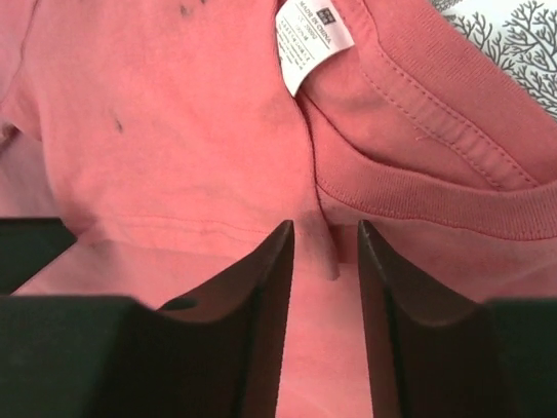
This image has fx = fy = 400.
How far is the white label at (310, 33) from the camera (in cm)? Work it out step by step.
True size ≈ 2.4 cm
Opposite edges: (279, 53), (338, 16)
Size in the image = √((338 - 279)² + (53 - 16)²) = 70 px
Distance from the camera = focal length · true size / size in the image = 400 · 2.4 / 70 = 13.7 cm
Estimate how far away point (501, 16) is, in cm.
11.7
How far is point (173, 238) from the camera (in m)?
0.214
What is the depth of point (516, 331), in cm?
3.2
